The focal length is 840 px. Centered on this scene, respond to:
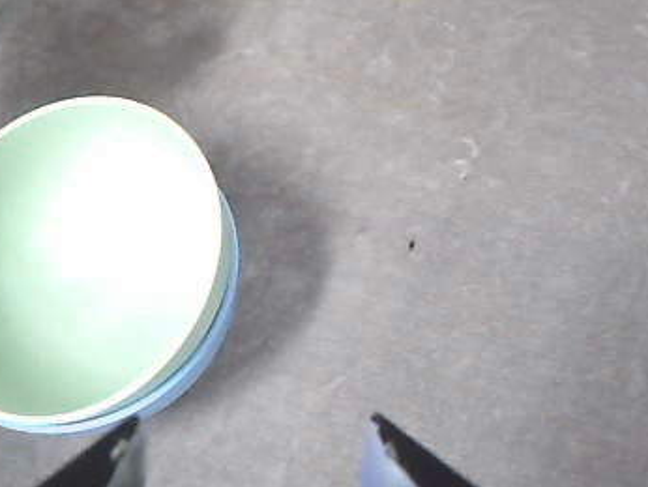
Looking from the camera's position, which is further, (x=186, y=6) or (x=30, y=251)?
(x=186, y=6)

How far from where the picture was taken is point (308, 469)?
1.145 feet

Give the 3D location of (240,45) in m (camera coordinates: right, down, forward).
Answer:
(-0.045, -0.106, 0.455)

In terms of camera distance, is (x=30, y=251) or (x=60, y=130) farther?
(x=30, y=251)

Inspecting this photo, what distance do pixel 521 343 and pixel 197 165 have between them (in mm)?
155

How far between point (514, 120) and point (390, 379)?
14.1cm

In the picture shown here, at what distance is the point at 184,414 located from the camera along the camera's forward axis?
14.34 inches

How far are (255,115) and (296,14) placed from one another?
67mm

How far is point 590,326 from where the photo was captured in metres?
0.363

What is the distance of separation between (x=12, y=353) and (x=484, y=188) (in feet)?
0.733

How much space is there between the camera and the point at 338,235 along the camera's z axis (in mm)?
396

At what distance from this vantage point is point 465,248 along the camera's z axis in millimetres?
385

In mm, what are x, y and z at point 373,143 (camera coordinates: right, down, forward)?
(24, -49, 416)

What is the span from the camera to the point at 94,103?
0.341 metres

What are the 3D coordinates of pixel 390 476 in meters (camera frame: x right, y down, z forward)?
(0.009, 0.031, 0.111)

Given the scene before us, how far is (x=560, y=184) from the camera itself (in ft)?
1.293

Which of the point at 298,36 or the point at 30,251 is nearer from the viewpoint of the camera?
the point at 30,251

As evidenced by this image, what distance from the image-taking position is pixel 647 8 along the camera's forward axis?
434mm

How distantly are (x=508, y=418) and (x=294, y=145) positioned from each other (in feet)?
0.546

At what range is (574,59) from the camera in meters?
0.425

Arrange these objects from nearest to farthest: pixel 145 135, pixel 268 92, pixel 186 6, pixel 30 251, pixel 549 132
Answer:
pixel 145 135 → pixel 30 251 → pixel 549 132 → pixel 268 92 → pixel 186 6

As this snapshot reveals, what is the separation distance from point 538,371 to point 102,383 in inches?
7.16

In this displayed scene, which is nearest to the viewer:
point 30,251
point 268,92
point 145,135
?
point 145,135
